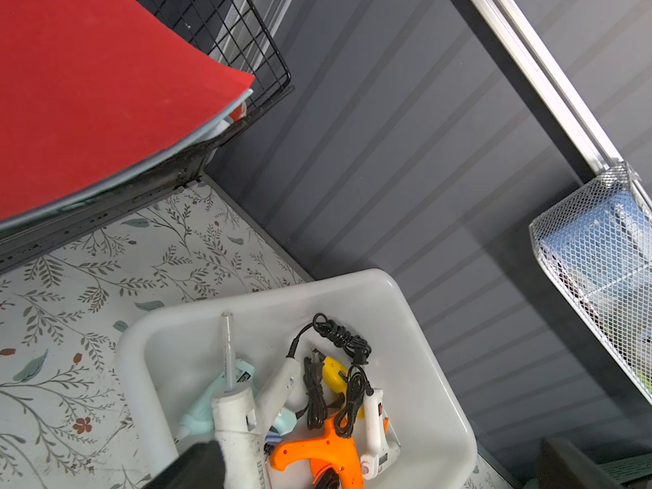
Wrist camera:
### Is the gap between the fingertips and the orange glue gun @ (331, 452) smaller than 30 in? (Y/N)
Y

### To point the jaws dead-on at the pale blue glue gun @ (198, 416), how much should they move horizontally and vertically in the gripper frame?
left 7.5 in, then down 8.3 in

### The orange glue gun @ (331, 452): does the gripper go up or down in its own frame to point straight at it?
down

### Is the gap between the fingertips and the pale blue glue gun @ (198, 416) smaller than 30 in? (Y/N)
Y

